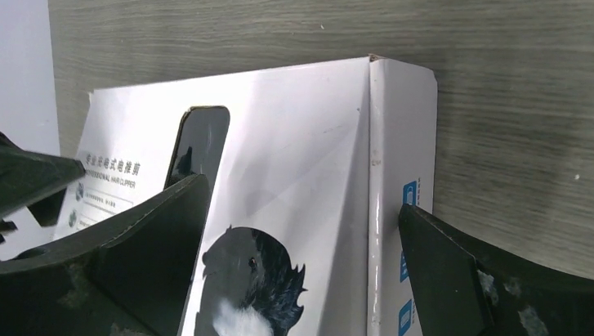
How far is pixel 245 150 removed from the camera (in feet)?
0.537

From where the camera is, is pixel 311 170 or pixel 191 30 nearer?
pixel 311 170

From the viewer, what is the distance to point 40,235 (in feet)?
2.149

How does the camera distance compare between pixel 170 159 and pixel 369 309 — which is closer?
pixel 369 309

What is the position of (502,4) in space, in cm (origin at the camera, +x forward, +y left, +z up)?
(15.2, -9.1, 7.2)

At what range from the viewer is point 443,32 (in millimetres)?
170

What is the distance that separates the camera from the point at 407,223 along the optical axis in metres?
0.135

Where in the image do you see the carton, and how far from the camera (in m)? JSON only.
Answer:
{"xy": [301, 152], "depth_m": 0.143}

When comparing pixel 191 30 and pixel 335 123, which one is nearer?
pixel 335 123

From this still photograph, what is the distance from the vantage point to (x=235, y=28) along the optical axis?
26.8cm

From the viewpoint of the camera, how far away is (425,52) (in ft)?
0.582

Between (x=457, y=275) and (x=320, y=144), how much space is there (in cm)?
6.9

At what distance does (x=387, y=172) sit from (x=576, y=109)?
8.4 centimetres

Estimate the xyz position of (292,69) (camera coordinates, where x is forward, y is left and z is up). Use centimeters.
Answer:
(15.6, 0.2, 4.3)

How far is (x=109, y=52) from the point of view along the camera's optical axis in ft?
1.361

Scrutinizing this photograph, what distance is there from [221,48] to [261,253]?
19.4 cm

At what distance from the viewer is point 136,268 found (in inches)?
3.65

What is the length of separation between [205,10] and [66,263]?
0.266 meters
